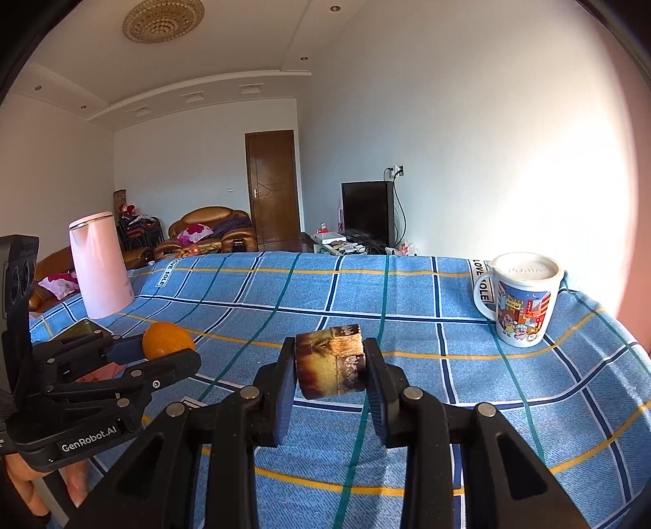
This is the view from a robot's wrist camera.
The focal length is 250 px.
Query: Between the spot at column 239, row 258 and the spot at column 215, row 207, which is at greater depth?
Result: the spot at column 215, row 207
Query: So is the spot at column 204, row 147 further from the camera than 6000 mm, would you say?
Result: nope
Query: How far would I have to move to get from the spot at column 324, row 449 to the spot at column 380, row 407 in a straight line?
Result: ~123 mm
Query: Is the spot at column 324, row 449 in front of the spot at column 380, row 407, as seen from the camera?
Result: nope
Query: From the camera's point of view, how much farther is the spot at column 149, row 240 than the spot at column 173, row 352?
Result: ~3040 mm
